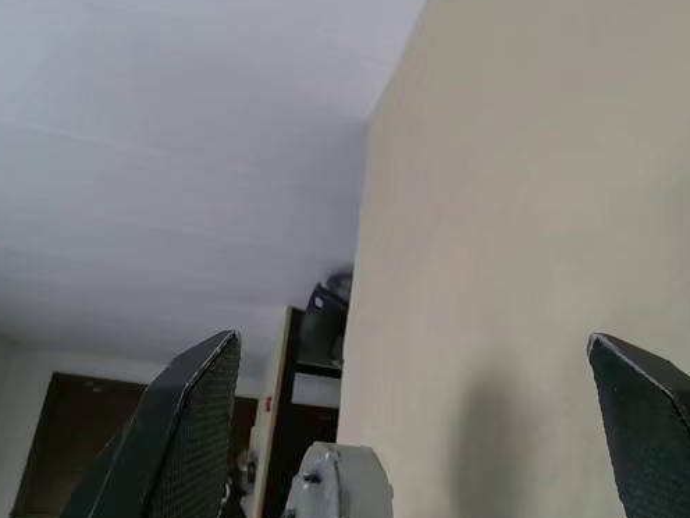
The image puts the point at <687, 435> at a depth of 0.071 metres.
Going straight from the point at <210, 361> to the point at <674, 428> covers 0.069 metres.
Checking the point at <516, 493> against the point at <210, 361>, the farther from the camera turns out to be the point at <516, 493>.
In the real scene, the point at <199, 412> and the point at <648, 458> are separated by 0.068 metres, point to point.
